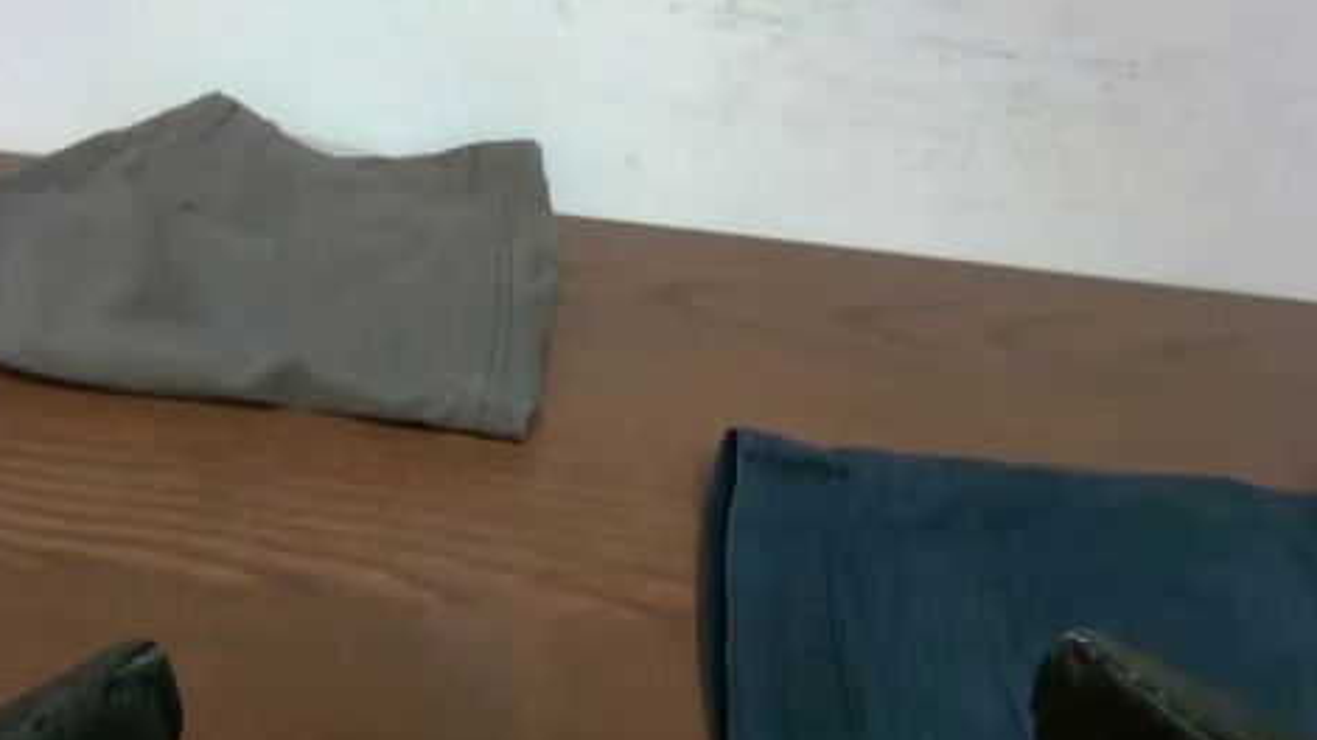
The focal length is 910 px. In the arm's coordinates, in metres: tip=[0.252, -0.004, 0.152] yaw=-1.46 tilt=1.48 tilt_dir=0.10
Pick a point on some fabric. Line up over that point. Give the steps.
Fabric: pixel (194, 262)
Where the gripper would land: below the picture
Error right in the picture ≈ -0.178 m
Error up in the picture ≈ 0.327 m
Picture right, in the arm's axes = (cos(yaw), sin(yaw)) = (cos(-1.46), sin(-1.46)) = (0.111, -0.994)
Picture up, in the arm's axes = (-sin(yaw), cos(yaw)) = (0.994, 0.111)
Move = error right × picture right + error up × picture up = -0.178 × (0.111, -0.994) + 0.327 × (0.994, 0.111) = (0.305, 0.213) m
Goal = tip + move = (0.252, -0.004) + (0.305, 0.213) = (0.557, 0.209) m
Distance to move = √(0.305² + 0.213²) = 0.372 m
Lined up before the move (within 0.02 m)? 0.372 ≥ 0.02, so no
